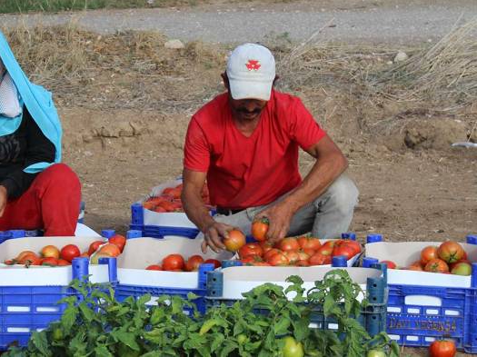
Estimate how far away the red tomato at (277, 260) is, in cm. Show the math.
Endpoints: (267, 260), (289, 260)
Real size ≈ 9.8 cm
Size in the image = 289 - 267 = 22 px
Focal length ≈ 2010 px
Distance = focal length * real size / size in the image = 2010 * 9.8 / 22 = 895.4 cm
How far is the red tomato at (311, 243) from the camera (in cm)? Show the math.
Endpoints: (298, 242), (321, 243)
Real size ≈ 10.8 cm
Size in the image = sqrt((321 - 298)^2 + (243 - 242)^2) = 23 px
Distance = focal length * real size / size in the image = 2010 * 10.8 / 23 = 943.8 cm
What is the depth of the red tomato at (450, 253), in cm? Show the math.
Endpoints: (437, 252), (466, 252)
Real size ≈ 13.1 cm
Size in the image = 466 - 437 = 29 px
Distance = focal length * real size / size in the image = 2010 * 13.1 / 29 = 908.0 cm
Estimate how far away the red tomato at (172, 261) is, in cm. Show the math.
Endpoints: (161, 263), (184, 263)
Real size ≈ 11.2 cm
Size in the image = 184 - 161 = 23 px
Distance = focal length * real size / size in the image = 2010 * 11.2 / 23 = 978.8 cm
